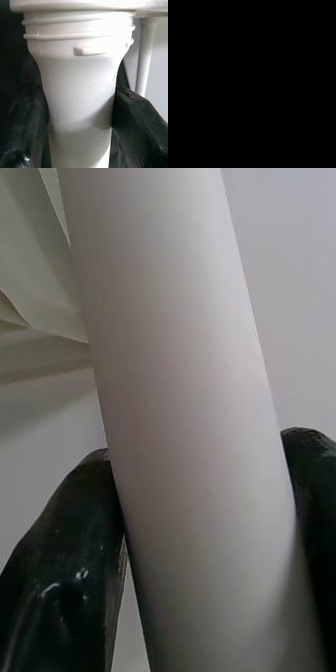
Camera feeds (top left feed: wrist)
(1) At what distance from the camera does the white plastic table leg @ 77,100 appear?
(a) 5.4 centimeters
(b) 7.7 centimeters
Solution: b
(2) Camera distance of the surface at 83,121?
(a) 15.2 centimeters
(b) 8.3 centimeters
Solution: b
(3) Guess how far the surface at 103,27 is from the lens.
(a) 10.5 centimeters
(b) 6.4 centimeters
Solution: b
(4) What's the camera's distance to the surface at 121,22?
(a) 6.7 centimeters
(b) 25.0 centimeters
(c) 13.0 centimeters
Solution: a
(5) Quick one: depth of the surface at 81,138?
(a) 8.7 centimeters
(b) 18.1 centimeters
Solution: a
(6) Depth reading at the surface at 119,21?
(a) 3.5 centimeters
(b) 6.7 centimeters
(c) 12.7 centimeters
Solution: b
